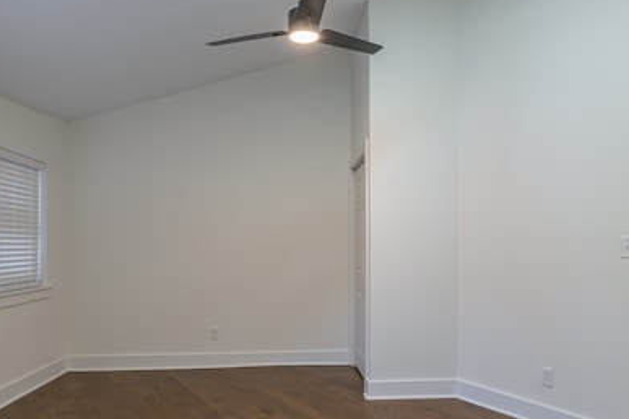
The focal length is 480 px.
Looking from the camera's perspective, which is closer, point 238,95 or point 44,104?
point 44,104

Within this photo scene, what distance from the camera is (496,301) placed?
345 cm

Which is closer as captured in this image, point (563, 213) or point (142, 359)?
point (563, 213)

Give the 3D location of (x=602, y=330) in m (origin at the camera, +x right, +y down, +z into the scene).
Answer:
(1.73, 0.73, 2.80)

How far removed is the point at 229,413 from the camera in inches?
135

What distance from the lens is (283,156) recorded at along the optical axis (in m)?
5.00

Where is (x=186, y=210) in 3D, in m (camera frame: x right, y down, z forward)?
(-1.30, 0.02, 4.89)

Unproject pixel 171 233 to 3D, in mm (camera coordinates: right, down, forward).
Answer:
(-1445, 254, 4858)

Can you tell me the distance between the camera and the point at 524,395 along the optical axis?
321cm

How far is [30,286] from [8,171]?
0.99 metres

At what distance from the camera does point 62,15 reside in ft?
9.59

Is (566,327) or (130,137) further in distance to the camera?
(130,137)

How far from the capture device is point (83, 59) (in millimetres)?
3570

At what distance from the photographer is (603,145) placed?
113 inches

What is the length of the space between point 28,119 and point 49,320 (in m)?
1.80

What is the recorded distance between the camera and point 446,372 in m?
3.69

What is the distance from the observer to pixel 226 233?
4.90m

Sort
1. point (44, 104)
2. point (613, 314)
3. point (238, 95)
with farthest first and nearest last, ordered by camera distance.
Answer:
point (238, 95), point (44, 104), point (613, 314)

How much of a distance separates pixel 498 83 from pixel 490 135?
37 cm

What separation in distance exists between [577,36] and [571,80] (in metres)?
0.26

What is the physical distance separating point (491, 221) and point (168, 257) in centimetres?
311

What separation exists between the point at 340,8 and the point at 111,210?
113 inches

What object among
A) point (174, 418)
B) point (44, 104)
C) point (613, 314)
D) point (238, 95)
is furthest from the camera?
point (238, 95)
